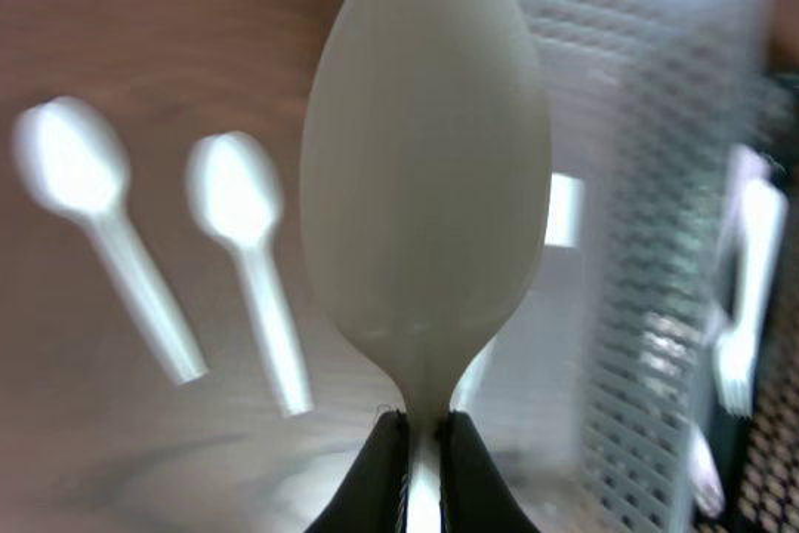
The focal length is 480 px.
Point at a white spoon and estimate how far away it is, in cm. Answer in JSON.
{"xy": [70, 154], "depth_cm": 25.6}
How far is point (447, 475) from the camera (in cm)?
6.7
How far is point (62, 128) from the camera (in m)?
0.256
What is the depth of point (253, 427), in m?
0.288
